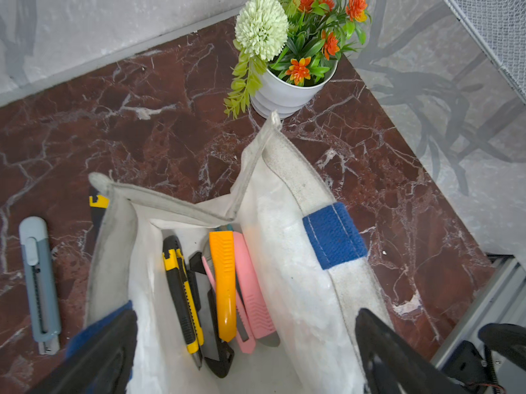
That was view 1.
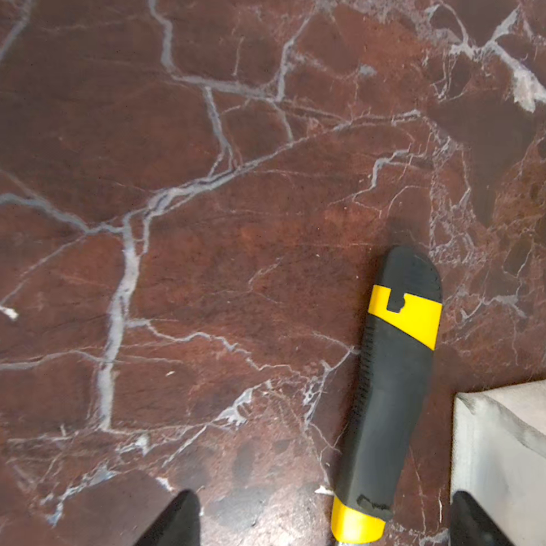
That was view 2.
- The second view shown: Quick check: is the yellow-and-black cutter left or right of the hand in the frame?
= right
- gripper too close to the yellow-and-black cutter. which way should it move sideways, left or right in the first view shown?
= right
